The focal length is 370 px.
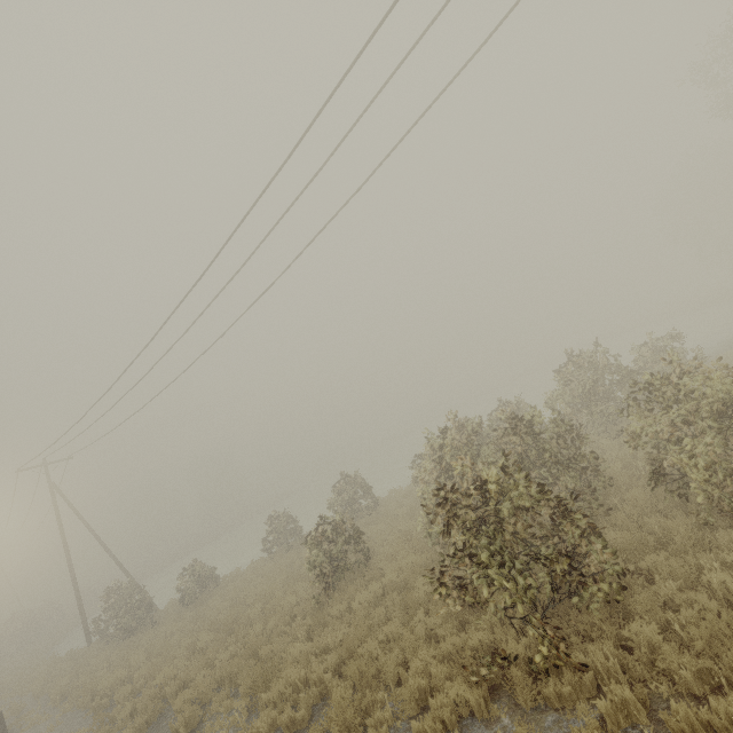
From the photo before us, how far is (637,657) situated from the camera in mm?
5121

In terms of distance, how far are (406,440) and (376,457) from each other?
7.10 m

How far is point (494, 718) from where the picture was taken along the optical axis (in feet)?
17.6

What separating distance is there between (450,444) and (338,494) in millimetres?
10424

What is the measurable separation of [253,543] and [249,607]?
22.1 m

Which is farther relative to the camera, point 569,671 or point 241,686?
point 241,686

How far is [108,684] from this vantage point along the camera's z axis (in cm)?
1302

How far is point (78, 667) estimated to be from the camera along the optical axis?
1778cm

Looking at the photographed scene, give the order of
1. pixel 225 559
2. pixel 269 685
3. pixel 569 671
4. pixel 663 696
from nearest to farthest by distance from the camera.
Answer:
pixel 663 696, pixel 569 671, pixel 269 685, pixel 225 559

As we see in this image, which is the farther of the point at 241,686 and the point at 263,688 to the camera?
the point at 241,686

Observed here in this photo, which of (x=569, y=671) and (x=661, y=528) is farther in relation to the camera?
(x=661, y=528)

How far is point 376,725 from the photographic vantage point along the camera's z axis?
6160mm

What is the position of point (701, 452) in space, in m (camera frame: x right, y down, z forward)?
(6.14, 1.59, 6.72)

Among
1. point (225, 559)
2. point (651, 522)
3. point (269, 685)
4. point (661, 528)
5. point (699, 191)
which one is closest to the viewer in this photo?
point (661, 528)

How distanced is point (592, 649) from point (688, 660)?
1101 millimetres

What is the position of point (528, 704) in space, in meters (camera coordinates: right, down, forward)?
(2.34, 4.89, 5.30)

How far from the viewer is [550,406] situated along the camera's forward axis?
49.6ft

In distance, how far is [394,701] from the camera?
6480 millimetres

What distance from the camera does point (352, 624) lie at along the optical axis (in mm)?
9141
